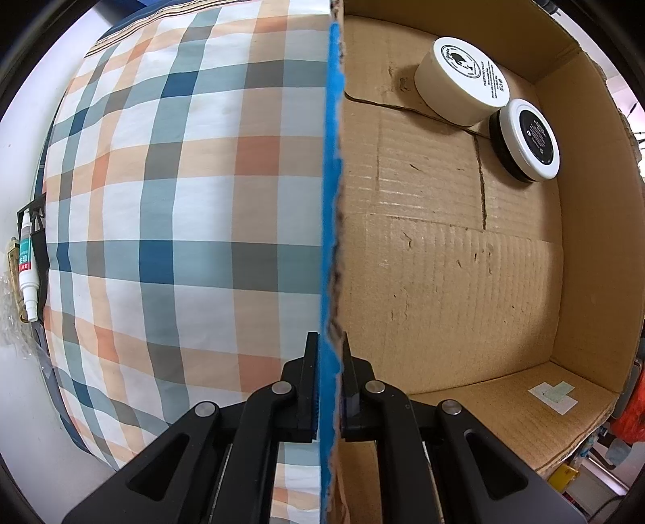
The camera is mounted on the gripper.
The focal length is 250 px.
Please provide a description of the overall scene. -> A black gripper extends from the bottom of the view, with its fingers on either side of the blue-edged wall of an open cardboard box. Two round containers with printed lids rest in the box on the right, while checked fabric fills much of the left side. A small white tube is visible near the left edge.
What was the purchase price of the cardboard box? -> The photo does not show what the cardboard box cost, so I cannot tell.
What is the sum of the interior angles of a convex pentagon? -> The interior angles of a convex pentagon sum to 540 degrees.
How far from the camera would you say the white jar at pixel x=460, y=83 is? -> 103 mm
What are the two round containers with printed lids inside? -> A cardboard box.
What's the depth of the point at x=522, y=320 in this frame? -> 157 mm
